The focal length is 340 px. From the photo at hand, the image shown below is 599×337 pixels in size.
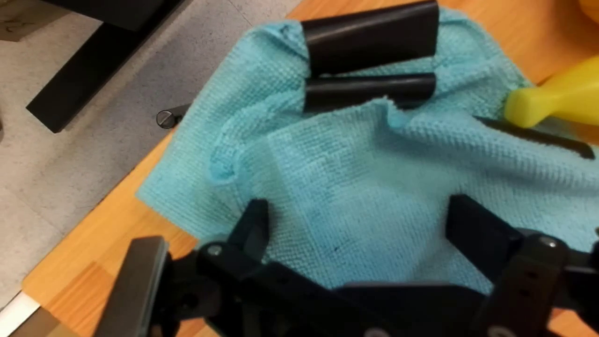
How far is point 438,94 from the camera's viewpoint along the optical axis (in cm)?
13.2

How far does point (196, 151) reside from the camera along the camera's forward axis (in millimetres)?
147

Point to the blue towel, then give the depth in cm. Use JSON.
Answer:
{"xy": [365, 168], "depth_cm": 14.9}

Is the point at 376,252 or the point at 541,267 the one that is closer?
the point at 541,267

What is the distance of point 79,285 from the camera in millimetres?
166

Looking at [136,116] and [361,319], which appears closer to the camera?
[361,319]

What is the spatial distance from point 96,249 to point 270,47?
123mm

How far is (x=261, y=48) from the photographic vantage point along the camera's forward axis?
0.435 feet

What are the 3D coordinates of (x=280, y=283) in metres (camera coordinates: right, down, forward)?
(-0.005, 0.029, 0.087)

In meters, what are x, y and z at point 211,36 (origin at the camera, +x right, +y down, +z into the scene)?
(-0.171, -0.256, 0.660)

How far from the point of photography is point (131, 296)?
0.089m

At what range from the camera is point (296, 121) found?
14.2 cm

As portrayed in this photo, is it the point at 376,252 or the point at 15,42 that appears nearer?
the point at 376,252

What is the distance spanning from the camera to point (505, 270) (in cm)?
9.3

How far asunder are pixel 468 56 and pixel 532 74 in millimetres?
31

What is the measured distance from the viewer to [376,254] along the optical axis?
0.155 m

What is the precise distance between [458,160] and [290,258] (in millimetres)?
83

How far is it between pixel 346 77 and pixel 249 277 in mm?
84
